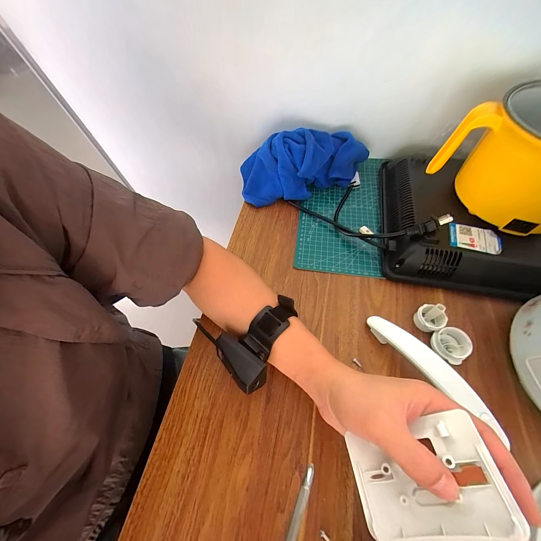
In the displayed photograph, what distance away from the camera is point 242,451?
27.4cm

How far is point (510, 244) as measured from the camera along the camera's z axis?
0.341 meters

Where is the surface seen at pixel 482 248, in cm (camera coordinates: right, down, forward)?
(29.3, -3.0, 33.7)

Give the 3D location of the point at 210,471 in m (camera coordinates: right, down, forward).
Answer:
(-0.065, 0.219, 0.266)

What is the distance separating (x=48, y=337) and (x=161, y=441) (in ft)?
0.611

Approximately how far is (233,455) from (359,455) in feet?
0.464

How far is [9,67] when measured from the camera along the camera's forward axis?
1.583ft

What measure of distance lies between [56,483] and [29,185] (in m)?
0.245

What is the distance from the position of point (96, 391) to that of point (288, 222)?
0.356 metres

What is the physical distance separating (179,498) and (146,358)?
210 millimetres

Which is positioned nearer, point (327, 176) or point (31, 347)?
point (31, 347)

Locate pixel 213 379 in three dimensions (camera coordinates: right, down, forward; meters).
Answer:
(-0.073, 0.140, 0.314)

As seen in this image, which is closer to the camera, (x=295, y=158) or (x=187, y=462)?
(x=187, y=462)

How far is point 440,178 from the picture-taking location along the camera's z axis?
0.413 m

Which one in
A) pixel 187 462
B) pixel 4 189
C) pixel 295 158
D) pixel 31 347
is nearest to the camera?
pixel 4 189

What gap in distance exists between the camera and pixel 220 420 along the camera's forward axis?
0.952 feet

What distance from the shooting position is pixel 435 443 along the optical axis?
0.192 m

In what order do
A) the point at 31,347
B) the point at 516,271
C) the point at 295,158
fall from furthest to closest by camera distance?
the point at 295,158 → the point at 516,271 → the point at 31,347

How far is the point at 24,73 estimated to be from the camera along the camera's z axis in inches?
19.32

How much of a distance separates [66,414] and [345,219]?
1.445 feet

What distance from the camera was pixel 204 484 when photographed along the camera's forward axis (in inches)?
10.26

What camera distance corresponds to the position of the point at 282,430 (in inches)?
11.15

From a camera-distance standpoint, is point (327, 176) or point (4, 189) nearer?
point (4, 189)
